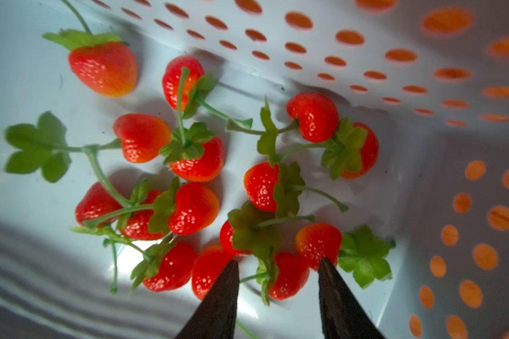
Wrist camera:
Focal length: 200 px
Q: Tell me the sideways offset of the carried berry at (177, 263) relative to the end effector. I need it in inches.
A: Left: 2 inches.
